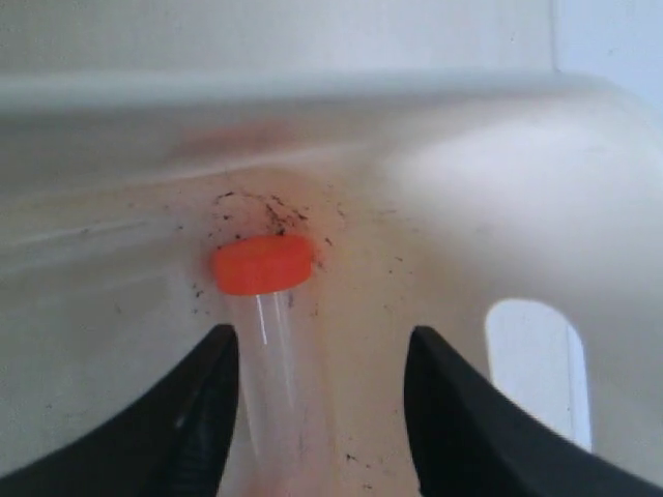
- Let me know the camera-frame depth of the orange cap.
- Around 17.3 centimeters.
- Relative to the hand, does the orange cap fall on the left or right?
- Pretty sure it's left.
